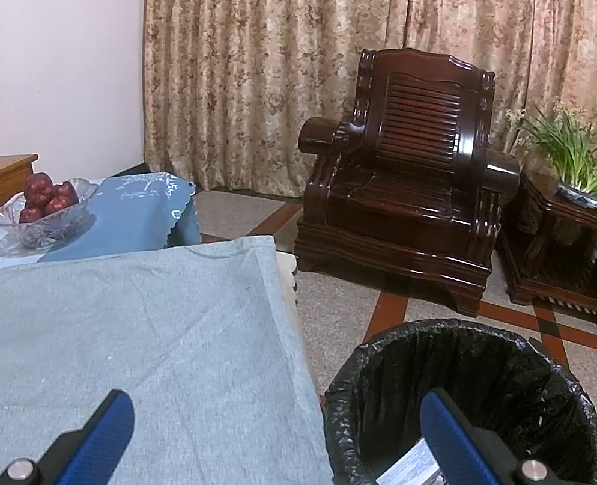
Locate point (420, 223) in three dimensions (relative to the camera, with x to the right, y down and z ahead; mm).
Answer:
(457, -80, 1333)

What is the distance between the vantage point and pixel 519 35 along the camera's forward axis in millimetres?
1523

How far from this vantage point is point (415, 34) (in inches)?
67.09

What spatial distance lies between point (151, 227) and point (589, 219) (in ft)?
5.277

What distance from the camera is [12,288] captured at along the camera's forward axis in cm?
52.3

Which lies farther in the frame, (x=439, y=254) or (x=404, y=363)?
(x=439, y=254)

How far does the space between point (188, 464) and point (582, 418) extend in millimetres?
462

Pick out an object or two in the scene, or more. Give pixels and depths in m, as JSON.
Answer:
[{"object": "grey-blue tablecloth", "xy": [66, 351], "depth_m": 0.408}, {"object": "carton", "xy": [409, 469], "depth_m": 0.420}, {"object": "dark wooden armchair", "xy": [409, 201], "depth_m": 1.442}, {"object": "bin", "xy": [457, 333], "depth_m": 0.458}, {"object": "plant stand", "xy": [575, 223], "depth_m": 1.233}]

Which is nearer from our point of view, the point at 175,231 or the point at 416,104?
the point at 175,231

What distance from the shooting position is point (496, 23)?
1.550 metres

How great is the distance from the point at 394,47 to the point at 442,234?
1.132 meters

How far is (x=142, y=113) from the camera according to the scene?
8.181 feet

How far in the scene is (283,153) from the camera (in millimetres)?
2338

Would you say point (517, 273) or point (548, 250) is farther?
point (548, 250)

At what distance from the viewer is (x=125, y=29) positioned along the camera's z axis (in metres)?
2.088

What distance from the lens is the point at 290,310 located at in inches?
20.01

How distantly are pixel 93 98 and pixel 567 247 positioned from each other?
10.052 feet

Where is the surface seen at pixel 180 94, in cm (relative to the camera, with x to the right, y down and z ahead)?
(-80.1, -106.3, 235.4)
